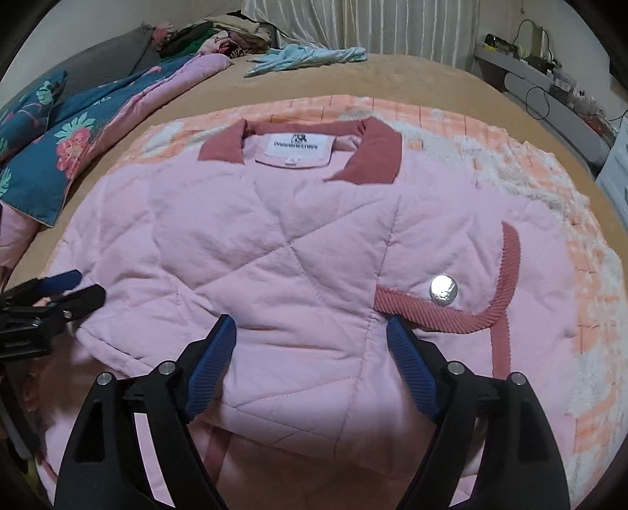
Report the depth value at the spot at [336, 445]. roughly 7.6 centimeters
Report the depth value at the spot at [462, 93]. roughly 50.0 centimeters
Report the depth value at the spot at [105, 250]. roughly 13.2 centimeters
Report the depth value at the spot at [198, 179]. roughly 15.2 centimeters
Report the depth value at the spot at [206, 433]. roughly 9.0 centimeters
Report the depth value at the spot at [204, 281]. roughly 11.9 centimeters
